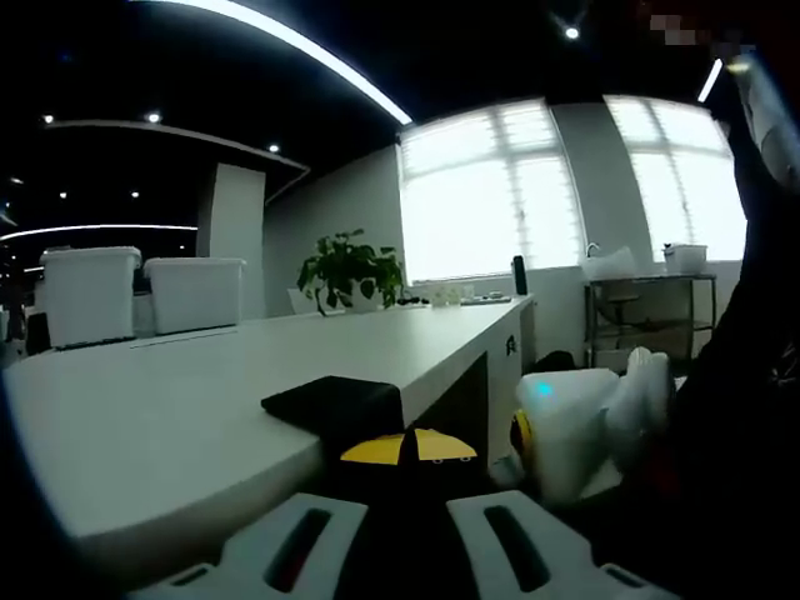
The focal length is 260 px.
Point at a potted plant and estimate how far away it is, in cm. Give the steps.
Pixel: (356, 274)
Edge pixels: (298, 282), (398, 263)
Span in pixels = √((398 - 298)² + (282 - 263)²) = 102 px
True span ≈ 39.5 cm
Depth = focal length · true span / span in pixels = 260 · 39.5 / 102 = 100.7 cm
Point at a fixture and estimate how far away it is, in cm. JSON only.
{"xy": [401, 118], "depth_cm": 216.8}
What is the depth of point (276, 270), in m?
3.818
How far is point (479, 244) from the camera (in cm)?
235.7
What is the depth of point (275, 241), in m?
3.827
